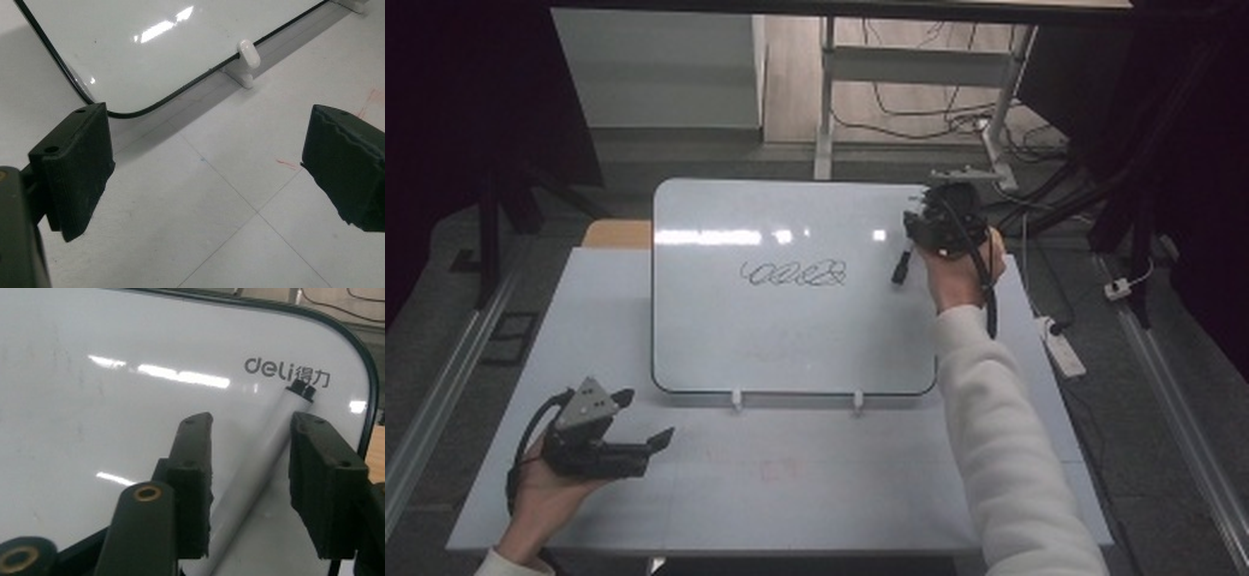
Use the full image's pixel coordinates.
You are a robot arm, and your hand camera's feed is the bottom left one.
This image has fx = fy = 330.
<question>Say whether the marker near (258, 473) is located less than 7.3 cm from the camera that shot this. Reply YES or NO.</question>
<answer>NO</answer>
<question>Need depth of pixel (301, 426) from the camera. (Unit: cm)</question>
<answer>8.7 cm</answer>
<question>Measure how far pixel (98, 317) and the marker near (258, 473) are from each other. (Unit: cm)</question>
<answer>8.6 cm</answer>
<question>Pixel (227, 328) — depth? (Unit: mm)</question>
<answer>120 mm</answer>
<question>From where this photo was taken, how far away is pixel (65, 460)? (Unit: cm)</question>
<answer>13.9 cm</answer>
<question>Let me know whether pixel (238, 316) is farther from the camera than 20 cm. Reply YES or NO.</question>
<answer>NO</answer>
